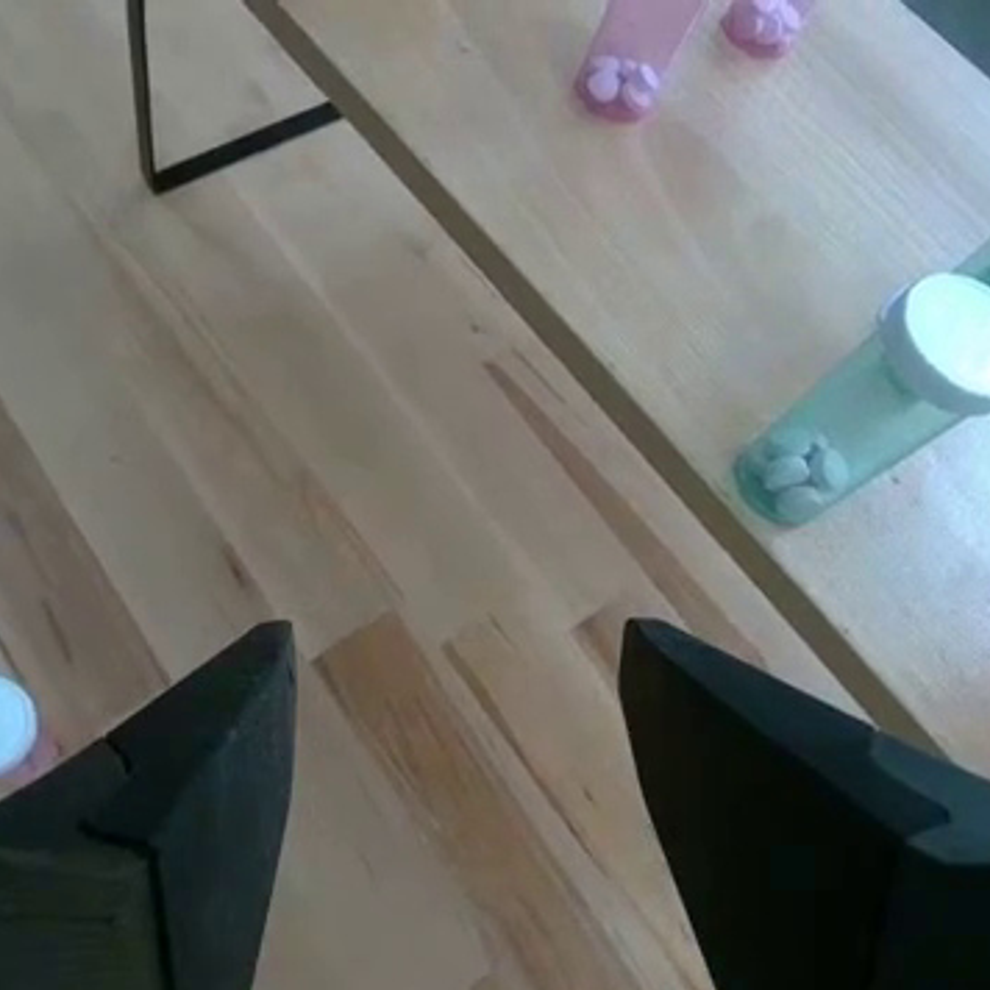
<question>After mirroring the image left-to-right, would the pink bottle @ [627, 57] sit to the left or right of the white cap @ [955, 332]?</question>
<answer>right</answer>
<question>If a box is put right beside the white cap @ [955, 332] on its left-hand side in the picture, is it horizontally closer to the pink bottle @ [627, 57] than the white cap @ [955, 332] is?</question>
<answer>yes</answer>
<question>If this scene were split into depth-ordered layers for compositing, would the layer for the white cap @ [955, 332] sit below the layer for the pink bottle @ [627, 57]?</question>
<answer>no</answer>
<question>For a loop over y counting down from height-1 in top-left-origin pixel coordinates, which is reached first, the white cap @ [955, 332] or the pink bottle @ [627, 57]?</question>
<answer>the white cap</answer>
